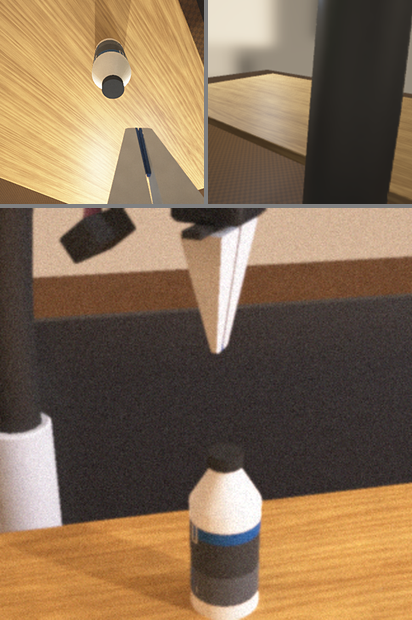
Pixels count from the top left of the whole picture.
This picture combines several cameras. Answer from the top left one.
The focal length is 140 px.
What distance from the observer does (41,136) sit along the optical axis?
1.542ft

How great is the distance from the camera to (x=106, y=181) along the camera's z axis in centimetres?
64.7

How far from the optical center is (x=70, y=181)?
0.641 m

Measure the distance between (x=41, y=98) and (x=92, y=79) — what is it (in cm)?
14.6

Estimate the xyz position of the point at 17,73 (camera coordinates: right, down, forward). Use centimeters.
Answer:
(-19.4, -6.5, 34.4)

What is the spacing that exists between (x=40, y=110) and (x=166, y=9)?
0.380 metres

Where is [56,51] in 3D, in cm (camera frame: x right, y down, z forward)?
(-9.7, -10.8, 31.2)

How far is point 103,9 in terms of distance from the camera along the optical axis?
0.266m

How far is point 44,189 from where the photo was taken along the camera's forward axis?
0.687m

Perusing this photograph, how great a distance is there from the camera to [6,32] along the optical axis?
29.3cm

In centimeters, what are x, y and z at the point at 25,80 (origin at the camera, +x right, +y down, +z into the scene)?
(-18.2, -5.2, 35.3)

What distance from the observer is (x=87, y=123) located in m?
0.435

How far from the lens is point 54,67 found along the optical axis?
1.092ft

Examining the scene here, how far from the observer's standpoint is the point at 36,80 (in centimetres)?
35.4
